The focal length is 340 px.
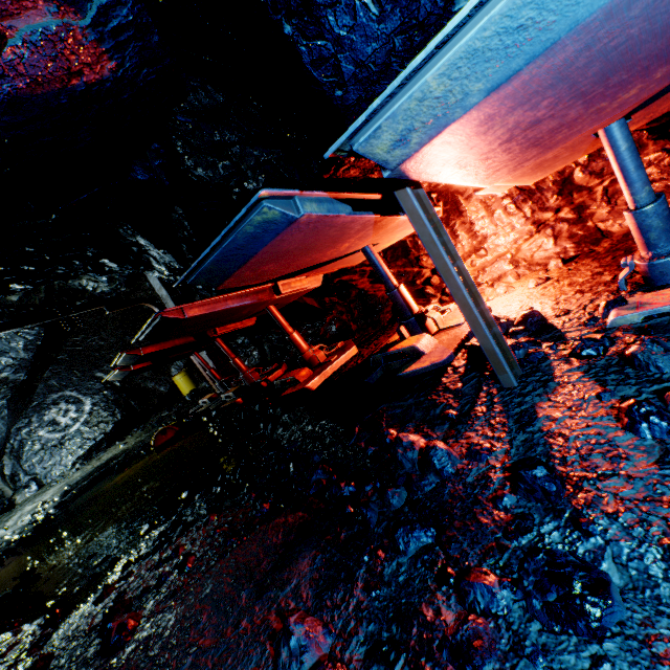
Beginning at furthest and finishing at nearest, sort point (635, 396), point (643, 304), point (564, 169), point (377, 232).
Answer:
point (564, 169)
point (377, 232)
point (643, 304)
point (635, 396)

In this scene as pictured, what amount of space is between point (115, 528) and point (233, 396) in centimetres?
350

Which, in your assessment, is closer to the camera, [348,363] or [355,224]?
[355,224]

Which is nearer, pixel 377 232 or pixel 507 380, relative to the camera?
pixel 507 380

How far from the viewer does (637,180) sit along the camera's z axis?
8.60 ft

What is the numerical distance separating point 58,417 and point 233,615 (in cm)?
1456

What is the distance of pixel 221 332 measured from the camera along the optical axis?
7.81 m

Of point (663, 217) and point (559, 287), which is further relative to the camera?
point (559, 287)

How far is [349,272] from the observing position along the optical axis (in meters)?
7.76

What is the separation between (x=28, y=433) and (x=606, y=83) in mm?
17209

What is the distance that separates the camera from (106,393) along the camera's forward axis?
538 inches

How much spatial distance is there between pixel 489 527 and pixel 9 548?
10245mm

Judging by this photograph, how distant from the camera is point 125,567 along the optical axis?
3.71m

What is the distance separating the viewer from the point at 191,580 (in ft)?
9.21

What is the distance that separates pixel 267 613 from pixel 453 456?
1.55m

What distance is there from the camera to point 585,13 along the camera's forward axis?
119 cm

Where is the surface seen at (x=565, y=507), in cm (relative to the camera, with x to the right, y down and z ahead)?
(115, 86, 167)

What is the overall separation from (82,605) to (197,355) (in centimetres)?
702

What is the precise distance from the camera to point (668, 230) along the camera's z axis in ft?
8.82

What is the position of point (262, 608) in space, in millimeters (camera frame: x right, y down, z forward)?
(-464, 1748, 2139)

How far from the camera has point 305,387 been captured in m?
5.65

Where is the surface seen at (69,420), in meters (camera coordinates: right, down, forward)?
(-10.15, 3.26, 12.81)

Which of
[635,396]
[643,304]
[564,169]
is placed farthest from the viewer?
[564,169]
